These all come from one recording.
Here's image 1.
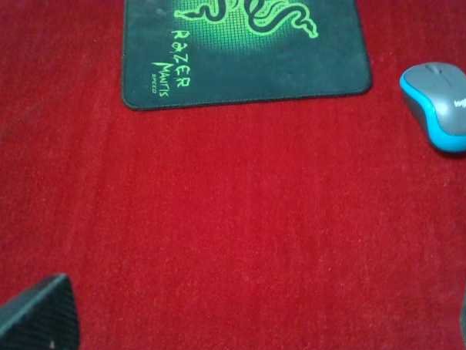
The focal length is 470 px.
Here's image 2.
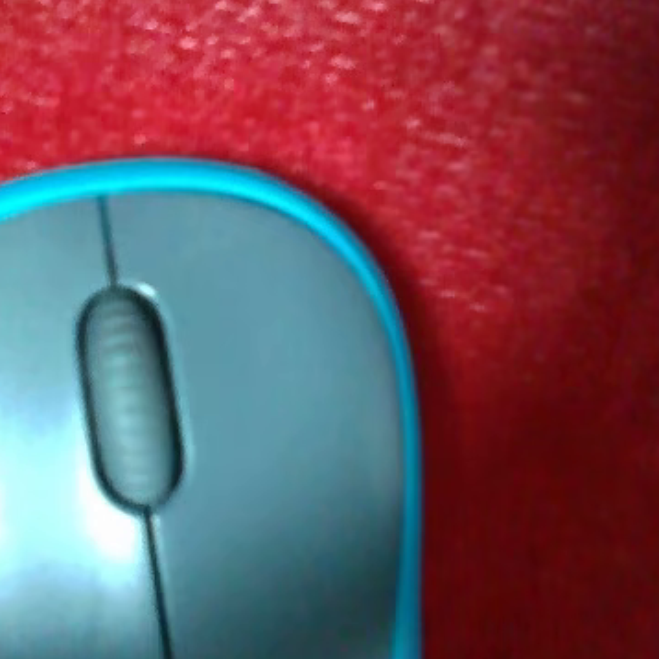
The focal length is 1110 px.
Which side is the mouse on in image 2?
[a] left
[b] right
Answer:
[a] left
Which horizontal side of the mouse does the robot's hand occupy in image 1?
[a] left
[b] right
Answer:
[a] left
